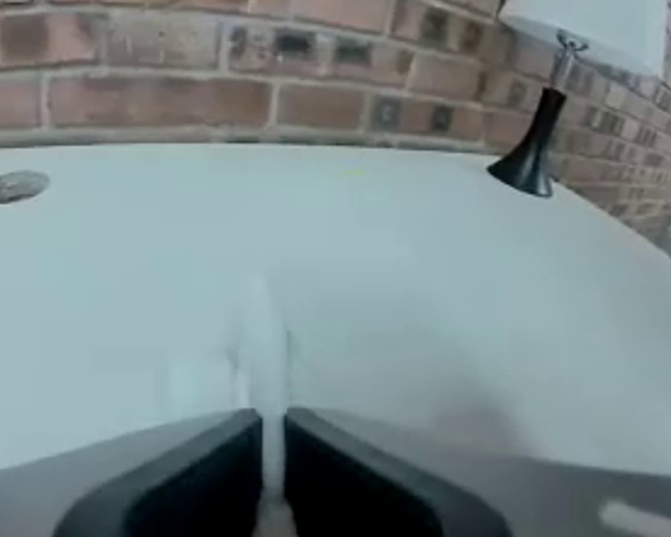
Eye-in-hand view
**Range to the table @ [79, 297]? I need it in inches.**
6.3

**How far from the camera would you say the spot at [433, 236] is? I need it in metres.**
0.309

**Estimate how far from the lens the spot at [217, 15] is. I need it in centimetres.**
29.1

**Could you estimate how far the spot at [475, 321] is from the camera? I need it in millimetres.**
231

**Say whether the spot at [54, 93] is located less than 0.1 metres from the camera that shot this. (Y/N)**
N

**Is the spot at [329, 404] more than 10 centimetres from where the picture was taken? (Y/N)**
Y

